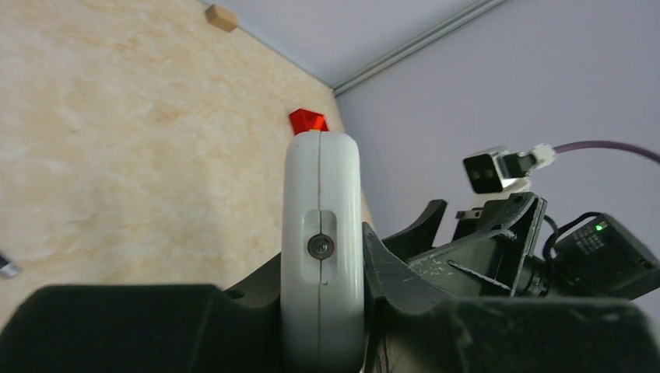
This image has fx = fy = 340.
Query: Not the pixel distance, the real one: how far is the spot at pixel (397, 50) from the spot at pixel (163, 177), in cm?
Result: 72.7 cm
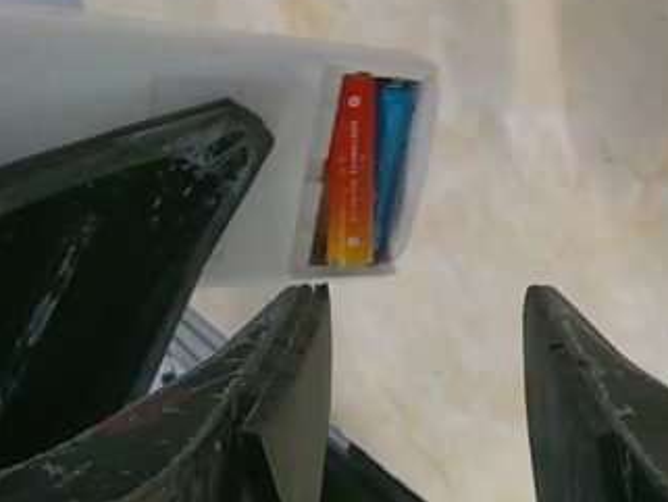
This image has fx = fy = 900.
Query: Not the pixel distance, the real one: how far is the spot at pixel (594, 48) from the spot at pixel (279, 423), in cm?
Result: 13.5 cm
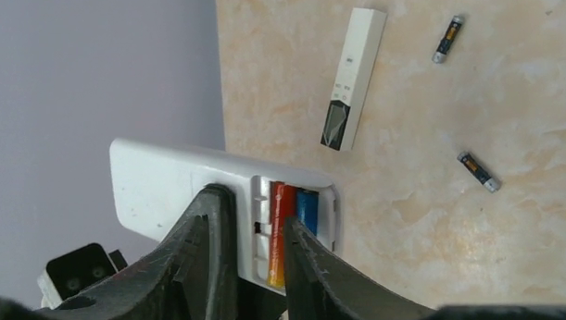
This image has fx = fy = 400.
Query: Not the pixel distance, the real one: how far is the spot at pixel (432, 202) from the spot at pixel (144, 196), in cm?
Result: 29.2 cm
